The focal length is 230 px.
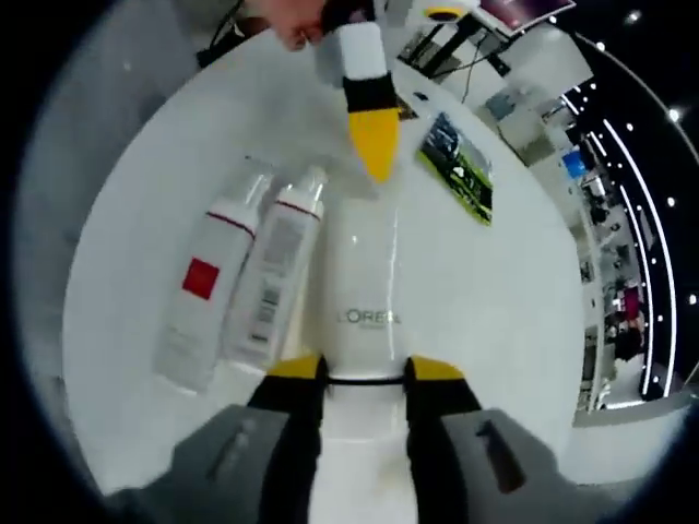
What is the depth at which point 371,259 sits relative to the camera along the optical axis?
0.13m

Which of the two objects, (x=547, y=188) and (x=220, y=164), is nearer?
(x=220, y=164)

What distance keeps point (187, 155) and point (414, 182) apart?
0.19m

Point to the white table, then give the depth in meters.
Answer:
(514, 317), 0.231 meters

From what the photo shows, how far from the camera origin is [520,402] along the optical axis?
0.21 meters

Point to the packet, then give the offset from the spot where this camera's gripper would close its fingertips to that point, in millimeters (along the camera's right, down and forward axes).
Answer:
[459, 164], offset (110, -169, 122)

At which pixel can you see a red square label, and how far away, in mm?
[201, 275], 82 mm

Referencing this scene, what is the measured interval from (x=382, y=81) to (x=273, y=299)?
0.401ft

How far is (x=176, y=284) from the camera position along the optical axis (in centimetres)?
9.5

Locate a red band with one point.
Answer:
(298, 209)

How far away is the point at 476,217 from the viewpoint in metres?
0.23

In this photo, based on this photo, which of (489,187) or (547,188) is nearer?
(489,187)

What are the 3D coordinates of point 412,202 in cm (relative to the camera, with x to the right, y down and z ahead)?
(4.4, -4.6, 19.1)

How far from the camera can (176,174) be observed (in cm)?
10.6

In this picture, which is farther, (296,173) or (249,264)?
(296,173)

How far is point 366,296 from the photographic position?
12.1cm

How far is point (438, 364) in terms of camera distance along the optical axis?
0.09 metres

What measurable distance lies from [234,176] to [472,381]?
0.26 metres

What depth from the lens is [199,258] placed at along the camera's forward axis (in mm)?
83

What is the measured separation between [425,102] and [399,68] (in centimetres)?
9.3

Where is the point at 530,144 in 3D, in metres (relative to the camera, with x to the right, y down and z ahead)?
(2.718, -1.801, 2.614)
